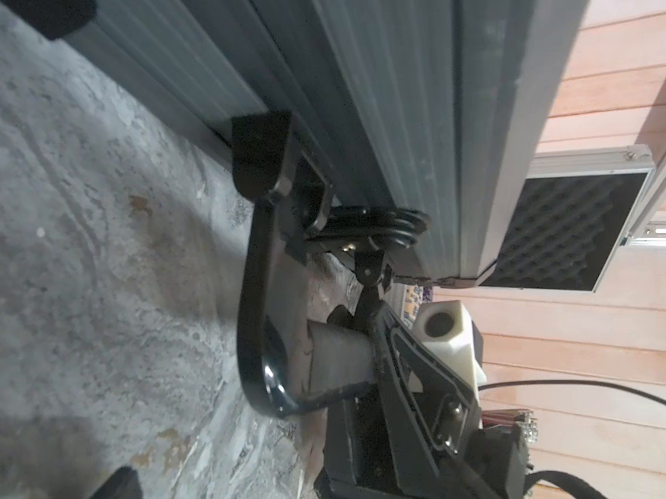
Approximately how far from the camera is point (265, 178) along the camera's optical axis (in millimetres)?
91

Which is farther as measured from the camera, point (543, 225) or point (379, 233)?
point (543, 225)

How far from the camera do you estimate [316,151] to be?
106mm

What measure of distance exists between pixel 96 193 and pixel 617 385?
2.923 ft

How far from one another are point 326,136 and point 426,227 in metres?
0.066

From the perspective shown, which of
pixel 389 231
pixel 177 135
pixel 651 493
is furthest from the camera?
pixel 651 493

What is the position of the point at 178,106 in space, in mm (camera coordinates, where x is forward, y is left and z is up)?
(95, 39, 33)

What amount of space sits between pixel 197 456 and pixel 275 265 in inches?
3.24

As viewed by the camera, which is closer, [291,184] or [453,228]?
[291,184]

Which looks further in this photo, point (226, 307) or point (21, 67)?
point (226, 307)

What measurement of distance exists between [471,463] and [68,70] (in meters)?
0.224

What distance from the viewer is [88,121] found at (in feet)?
0.286

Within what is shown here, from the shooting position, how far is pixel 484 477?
197 millimetres

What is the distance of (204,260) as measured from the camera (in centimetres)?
13.0

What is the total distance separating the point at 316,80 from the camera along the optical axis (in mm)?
79

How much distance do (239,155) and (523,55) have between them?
0.061 m

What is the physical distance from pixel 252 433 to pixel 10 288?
11.9 cm

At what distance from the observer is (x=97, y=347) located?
0.295ft

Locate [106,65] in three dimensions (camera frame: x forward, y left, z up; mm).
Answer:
(82, 50, 38)

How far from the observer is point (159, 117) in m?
0.103

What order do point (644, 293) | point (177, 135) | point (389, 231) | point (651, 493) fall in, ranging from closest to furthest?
point (177, 135) → point (389, 231) → point (651, 493) → point (644, 293)

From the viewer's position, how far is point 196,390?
0.417 feet

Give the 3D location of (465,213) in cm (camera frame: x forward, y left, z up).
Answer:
(13.5, -4.3, 1.1)
